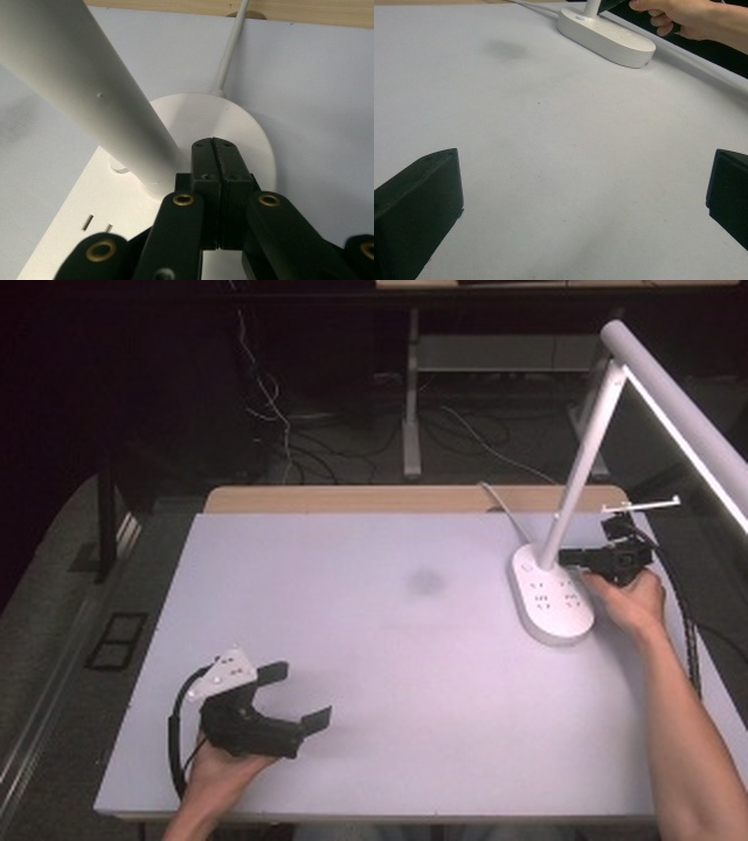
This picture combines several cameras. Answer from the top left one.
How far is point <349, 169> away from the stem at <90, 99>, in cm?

approximately 12.9 cm

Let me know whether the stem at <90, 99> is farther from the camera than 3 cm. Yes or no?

yes

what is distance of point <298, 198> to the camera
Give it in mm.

approximately 130 mm

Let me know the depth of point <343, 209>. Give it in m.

approximately 0.122 m

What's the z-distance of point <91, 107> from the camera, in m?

approximately 0.063 m

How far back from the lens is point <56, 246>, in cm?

approximately 12.2 cm

